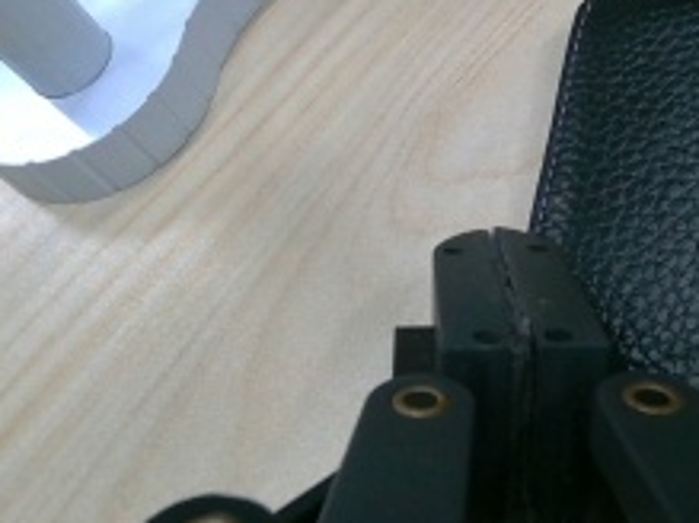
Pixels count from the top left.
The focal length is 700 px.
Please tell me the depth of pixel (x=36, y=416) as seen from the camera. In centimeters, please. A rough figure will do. about 14 centimeters
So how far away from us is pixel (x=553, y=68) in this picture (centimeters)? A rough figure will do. about 14 centimeters
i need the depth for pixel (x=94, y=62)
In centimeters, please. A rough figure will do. about 15 centimeters
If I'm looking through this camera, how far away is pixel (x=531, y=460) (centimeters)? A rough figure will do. about 8 centimeters
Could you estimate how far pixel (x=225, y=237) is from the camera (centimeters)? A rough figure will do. about 14 centimeters
